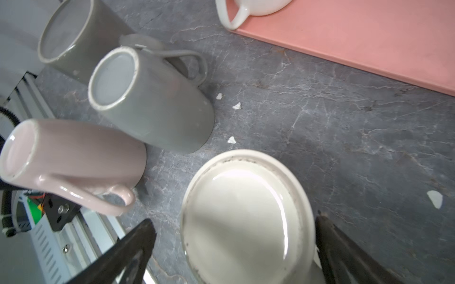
**Question:** To grab the mug at (76, 160), should the gripper head right or left in the camera's view?
A) left B) right
**Answer:** A

**Question:** Mirror this picture across its vertical midline: is the pink tray at (392, 38) now left or right of centre?
A) right B) left
**Answer:** B

**Question:** Turning the image 90 degrees counterclockwise, in which half would the mug at (76, 160) land, bottom or top?
A) bottom B) top
**Answer:** A

**Question:** From the viewpoint of someone looking back toward the camera, is the pink tray at (392, 38) on their right or left?
A) left B) right
**Answer:** A

